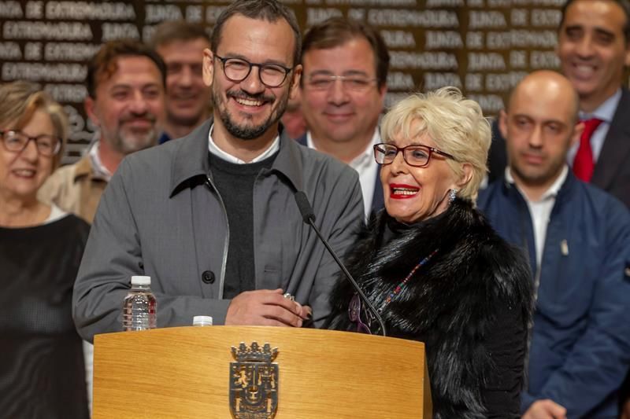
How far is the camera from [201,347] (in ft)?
12.6

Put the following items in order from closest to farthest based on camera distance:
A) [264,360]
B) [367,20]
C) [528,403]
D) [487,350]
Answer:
[264,360] < [487,350] < [528,403] < [367,20]

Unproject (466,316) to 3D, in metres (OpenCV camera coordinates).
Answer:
(0.38, 0.27, 4.51)

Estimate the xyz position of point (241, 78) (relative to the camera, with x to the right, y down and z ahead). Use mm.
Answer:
(-205, -367, 4999)

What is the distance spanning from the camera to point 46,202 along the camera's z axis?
754 cm

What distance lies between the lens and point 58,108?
697 centimetres

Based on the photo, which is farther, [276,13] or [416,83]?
[416,83]

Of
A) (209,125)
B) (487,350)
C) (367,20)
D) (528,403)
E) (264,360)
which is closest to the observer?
(264,360)

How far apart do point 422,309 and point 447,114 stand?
0.63 meters

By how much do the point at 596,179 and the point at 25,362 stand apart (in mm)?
2736

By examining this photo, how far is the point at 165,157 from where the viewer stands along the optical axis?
204 inches

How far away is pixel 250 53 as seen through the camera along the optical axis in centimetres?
500

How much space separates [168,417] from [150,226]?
3.97 ft

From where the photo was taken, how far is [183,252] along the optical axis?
195 inches

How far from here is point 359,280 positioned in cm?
488

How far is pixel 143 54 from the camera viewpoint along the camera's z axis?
7.85m

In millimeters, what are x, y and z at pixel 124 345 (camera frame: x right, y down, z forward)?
(-421, 300, 3948)

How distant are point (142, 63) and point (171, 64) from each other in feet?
2.50

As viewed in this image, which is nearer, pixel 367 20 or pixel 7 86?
pixel 7 86

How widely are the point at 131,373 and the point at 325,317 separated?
1099 millimetres

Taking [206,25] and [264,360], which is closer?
[264,360]

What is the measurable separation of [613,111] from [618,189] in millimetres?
525

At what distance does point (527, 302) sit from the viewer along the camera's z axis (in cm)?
461
